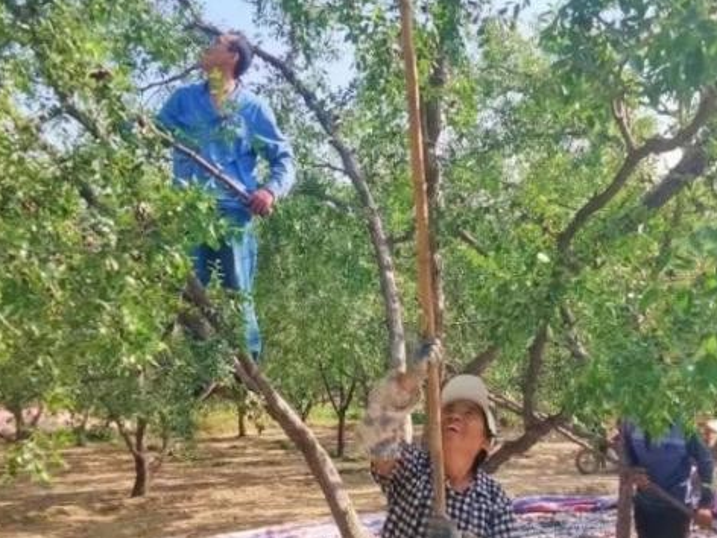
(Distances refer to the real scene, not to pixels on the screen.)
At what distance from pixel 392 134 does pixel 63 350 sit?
8.69 feet

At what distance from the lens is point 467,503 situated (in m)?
2.69

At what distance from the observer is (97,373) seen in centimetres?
470

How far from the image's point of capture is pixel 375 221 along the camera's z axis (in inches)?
204

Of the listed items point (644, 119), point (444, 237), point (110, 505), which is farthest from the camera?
point (110, 505)

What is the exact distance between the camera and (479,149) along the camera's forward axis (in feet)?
20.6

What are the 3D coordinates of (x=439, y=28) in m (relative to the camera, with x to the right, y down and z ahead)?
(0.41, -1.18, 4.34)

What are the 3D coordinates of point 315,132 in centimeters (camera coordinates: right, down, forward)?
(-32, -102, 671)

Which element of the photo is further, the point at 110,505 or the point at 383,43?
the point at 110,505

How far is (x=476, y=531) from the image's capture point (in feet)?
8.73

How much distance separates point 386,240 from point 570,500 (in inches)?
322

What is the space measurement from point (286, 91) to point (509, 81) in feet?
5.52

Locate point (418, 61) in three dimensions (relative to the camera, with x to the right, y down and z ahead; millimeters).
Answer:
(289, -979, 4175)

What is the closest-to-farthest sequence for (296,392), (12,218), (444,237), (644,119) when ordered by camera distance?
(12,218)
(444,237)
(644,119)
(296,392)

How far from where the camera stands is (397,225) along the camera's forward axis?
6.16 meters

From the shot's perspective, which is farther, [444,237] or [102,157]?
[444,237]

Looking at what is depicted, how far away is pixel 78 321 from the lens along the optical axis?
345cm

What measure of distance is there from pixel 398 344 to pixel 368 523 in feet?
24.3

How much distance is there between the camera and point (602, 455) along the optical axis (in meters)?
5.57

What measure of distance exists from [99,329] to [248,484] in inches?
562

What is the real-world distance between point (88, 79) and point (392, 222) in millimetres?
2928

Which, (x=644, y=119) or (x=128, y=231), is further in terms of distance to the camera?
(x=644, y=119)

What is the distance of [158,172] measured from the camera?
386 cm
